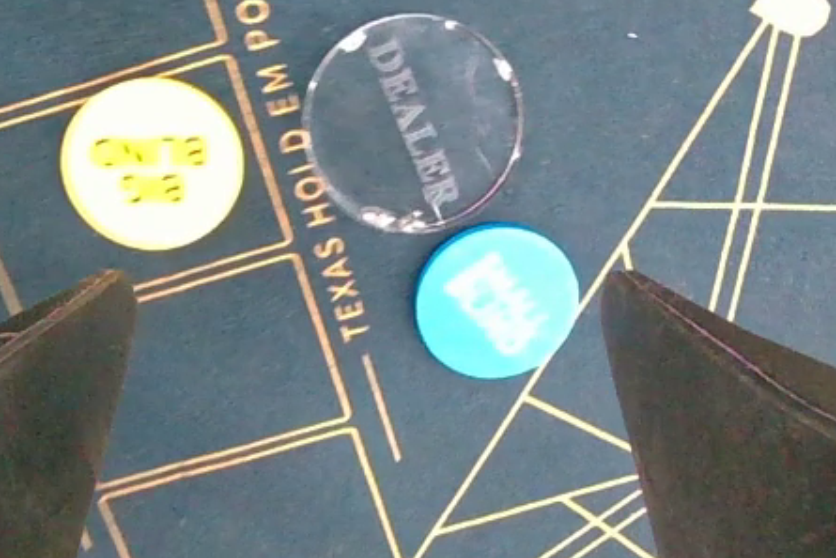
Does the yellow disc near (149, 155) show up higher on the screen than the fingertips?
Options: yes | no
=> yes
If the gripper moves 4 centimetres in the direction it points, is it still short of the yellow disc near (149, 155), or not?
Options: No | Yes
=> Yes
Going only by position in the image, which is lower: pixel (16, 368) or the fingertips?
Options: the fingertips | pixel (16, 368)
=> pixel (16, 368)
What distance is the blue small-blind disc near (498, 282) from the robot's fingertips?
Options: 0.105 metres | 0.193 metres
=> 0.105 metres
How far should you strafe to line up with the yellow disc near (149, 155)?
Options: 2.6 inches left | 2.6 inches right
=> 2.6 inches left
